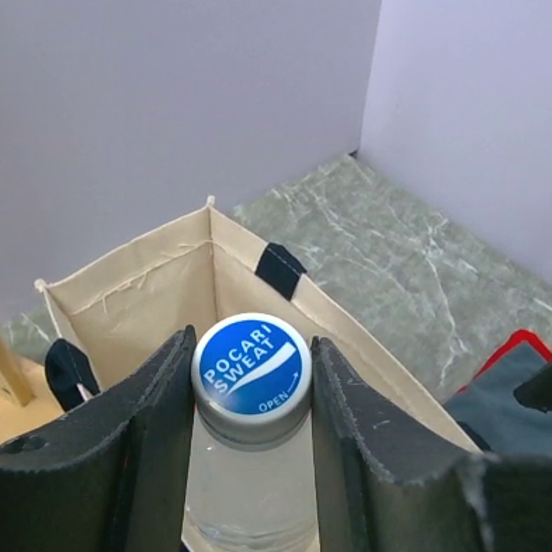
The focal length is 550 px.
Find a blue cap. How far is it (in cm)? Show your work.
Pixel: (250, 372)
Edge pixels: (252, 313), (252, 447)
Size in pixels = 447 - 313 = 134 px
Real size ~ 3.3 cm
Depth = focal length * real size / size in pixels = 550 * 3.3 / 134 = 13.5 cm
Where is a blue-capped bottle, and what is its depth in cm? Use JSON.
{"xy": [250, 485], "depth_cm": 16.4}
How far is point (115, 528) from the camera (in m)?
0.07
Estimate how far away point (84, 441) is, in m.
0.08
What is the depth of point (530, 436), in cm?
52.7
